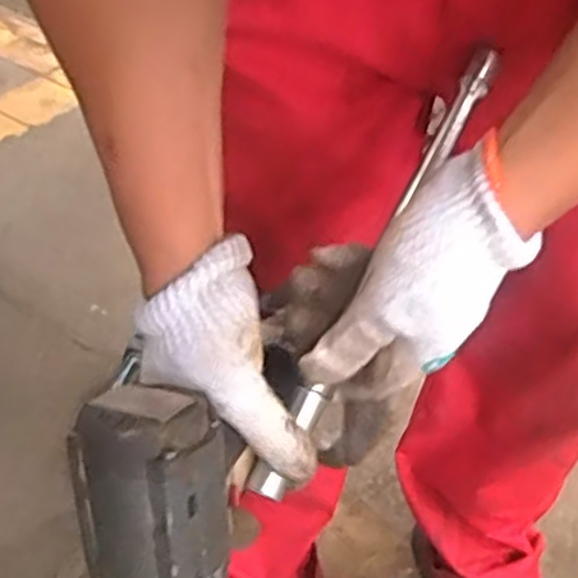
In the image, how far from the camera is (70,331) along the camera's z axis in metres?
1.132

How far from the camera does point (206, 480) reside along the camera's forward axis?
1.172ft

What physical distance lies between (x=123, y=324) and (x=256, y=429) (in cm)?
74.6

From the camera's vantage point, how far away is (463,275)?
39.5 centimetres

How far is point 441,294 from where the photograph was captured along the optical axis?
0.399 metres

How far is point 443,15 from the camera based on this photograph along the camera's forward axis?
19.76 inches

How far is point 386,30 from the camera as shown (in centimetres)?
51.3

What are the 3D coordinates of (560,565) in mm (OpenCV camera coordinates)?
(331, 337, 936)

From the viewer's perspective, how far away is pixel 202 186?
415 mm

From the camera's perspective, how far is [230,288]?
0.421 m

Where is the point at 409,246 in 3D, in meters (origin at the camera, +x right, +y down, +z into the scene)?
(0.058, -0.019, 0.397)

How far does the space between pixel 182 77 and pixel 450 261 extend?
15.2 centimetres

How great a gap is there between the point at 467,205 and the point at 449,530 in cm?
53.3

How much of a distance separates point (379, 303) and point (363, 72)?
0.187 metres

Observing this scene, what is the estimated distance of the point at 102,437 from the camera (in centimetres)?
35.0

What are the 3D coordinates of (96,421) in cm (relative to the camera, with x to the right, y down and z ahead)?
(-8.5, 5.9, 35.4)
